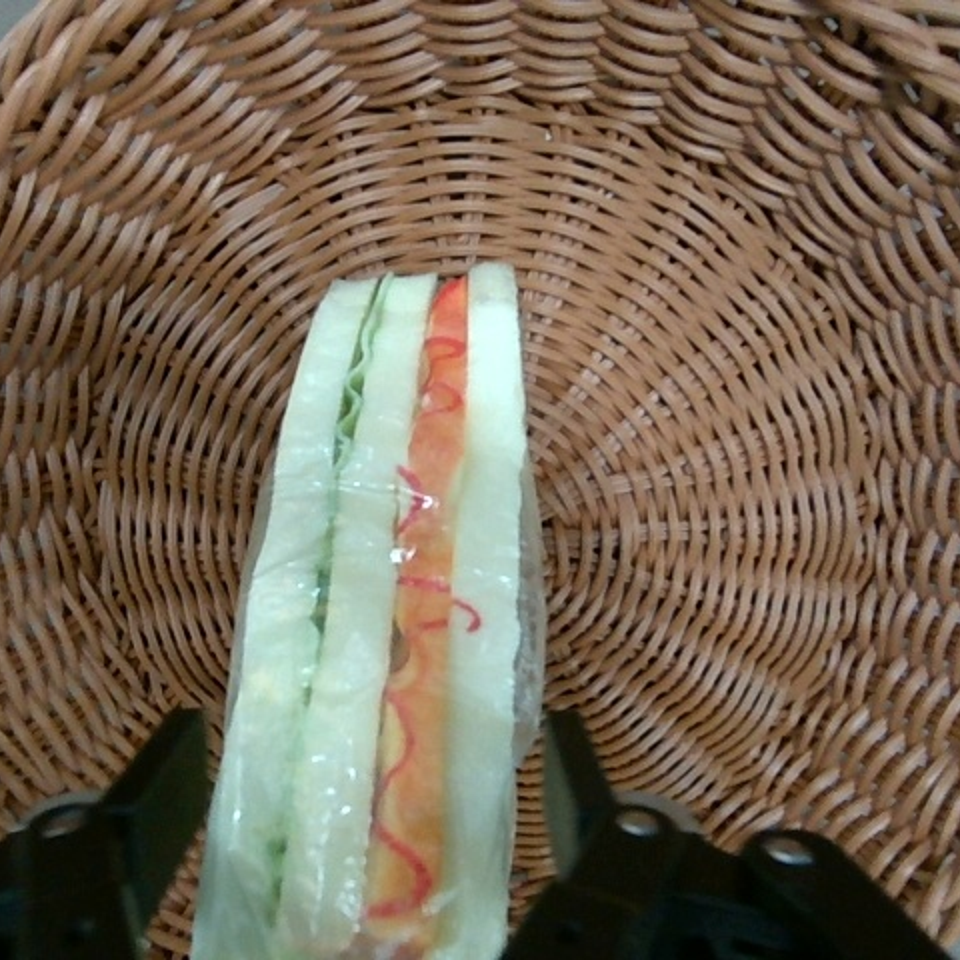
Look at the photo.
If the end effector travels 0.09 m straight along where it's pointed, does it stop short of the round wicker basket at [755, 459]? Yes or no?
no

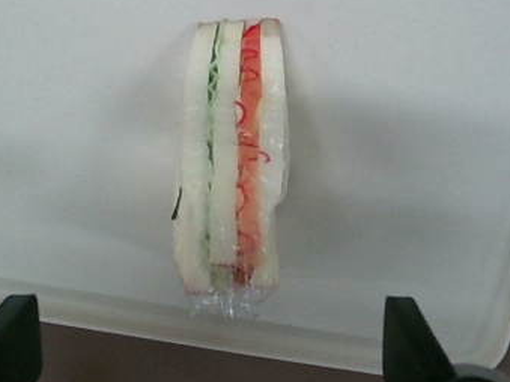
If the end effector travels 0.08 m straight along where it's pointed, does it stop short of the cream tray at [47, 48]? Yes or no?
yes

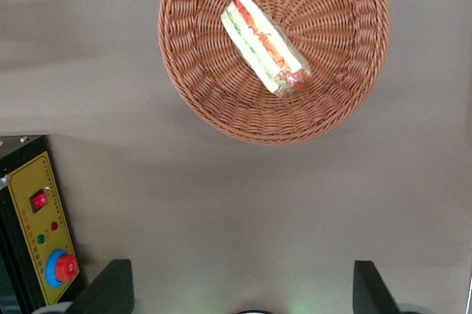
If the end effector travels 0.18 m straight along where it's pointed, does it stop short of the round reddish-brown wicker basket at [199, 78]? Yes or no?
yes

